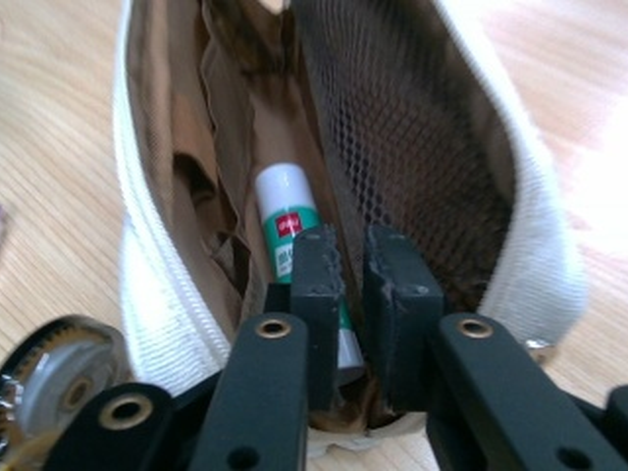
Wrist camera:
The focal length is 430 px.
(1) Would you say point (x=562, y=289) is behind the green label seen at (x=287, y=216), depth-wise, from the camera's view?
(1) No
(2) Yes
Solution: 1
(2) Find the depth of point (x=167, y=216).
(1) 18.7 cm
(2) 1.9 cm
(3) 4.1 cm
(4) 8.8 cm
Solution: 4
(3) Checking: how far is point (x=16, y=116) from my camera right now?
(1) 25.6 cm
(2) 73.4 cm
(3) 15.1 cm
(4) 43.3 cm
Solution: 1
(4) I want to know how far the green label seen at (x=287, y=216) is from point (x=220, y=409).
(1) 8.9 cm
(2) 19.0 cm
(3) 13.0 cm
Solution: 3
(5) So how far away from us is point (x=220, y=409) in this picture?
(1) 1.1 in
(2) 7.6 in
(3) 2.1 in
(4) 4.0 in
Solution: 3
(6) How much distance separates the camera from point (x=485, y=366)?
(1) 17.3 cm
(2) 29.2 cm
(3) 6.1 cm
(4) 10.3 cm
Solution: 3
